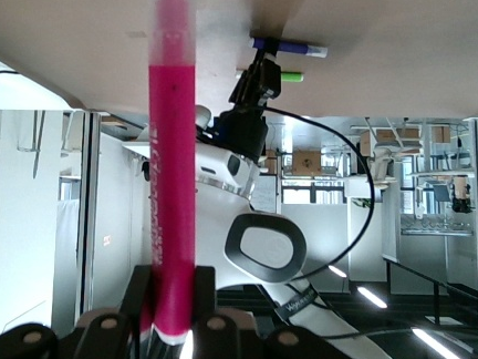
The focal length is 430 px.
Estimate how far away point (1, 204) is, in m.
2.397
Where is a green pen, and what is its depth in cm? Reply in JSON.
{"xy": [290, 77], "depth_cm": 80.0}
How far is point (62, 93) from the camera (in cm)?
101.6
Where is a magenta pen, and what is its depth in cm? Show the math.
Pixel: (172, 156)
Endpoints: (151, 145), (195, 146)
Apparent size = sqrt((195 - 151)^2 + (146 - 145)^2) = 44 px
True size ≈ 1.5 cm
Depth = focal length * true size / apparent size = 430 * 1.5 / 44 = 14.7 cm
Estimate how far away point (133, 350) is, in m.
0.123
